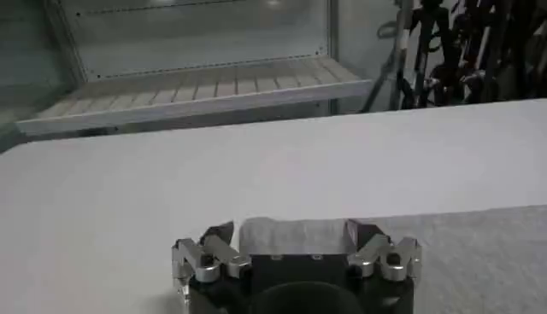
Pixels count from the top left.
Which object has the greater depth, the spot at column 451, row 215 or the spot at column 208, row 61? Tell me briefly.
Looks like the spot at column 208, row 61.
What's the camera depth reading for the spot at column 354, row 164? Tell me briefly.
The camera is 12.3 inches from the spot at column 354, row 164.
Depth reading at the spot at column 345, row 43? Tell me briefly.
The camera is 39.4 inches from the spot at column 345, row 43.
